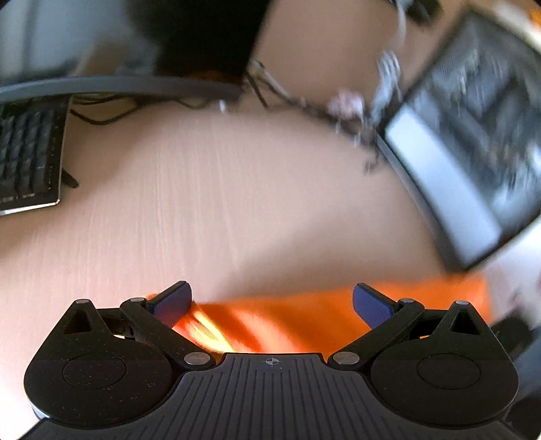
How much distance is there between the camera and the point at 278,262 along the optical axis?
240 mm

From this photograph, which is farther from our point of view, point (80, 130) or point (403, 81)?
point (403, 81)

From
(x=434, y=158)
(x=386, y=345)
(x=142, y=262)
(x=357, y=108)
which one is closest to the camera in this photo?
(x=386, y=345)

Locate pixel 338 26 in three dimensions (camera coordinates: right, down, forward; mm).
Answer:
(109, -329, 321)

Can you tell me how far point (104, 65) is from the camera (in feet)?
0.453

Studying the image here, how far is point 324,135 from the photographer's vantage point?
1.409 feet

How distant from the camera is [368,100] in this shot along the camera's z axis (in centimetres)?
48.4

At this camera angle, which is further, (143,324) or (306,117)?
(306,117)

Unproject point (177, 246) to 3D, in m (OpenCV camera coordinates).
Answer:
(-0.084, 0.023, 0.205)

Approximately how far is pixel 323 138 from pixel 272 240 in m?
0.251

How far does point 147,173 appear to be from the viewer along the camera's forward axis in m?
0.234

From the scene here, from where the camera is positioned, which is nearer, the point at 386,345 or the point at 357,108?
the point at 386,345

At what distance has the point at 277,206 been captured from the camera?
283 mm

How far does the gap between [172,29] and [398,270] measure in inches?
14.85

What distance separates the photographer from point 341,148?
1.403 ft

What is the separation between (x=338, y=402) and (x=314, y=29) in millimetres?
452

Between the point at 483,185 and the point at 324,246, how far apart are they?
31.7 cm

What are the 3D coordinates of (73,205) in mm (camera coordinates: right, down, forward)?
(-188, -13, 177)

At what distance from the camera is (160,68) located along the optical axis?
0.163 metres

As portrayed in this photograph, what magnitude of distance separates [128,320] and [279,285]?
0.165m

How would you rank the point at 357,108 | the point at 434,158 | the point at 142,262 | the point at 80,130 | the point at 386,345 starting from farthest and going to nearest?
the point at 357,108 > the point at 434,158 > the point at 80,130 > the point at 142,262 > the point at 386,345

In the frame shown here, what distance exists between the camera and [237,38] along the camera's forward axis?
0.163 m

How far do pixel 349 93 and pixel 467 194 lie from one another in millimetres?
305
